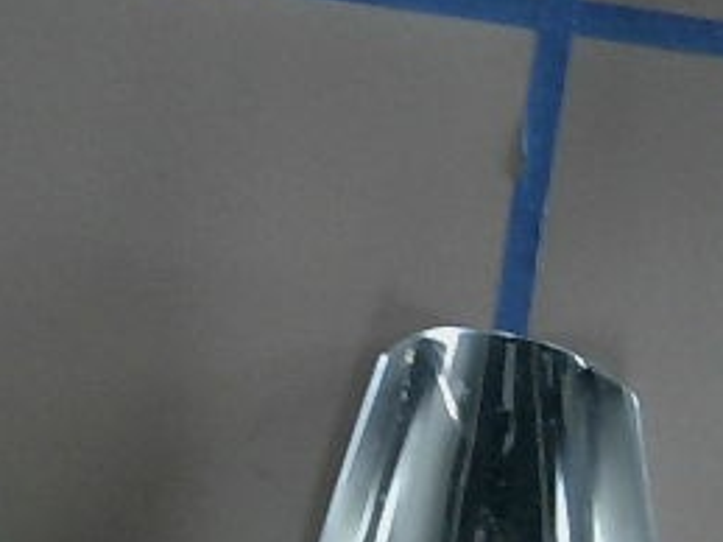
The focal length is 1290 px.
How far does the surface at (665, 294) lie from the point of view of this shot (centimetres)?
37.8 centimetres.
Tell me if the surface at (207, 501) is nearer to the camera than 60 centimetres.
Yes.
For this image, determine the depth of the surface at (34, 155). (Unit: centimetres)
38.2 centimetres.
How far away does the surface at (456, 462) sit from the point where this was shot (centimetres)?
34.7 centimetres.
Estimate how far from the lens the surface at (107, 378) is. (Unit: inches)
15.0 inches.
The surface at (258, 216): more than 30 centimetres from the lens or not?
Yes.
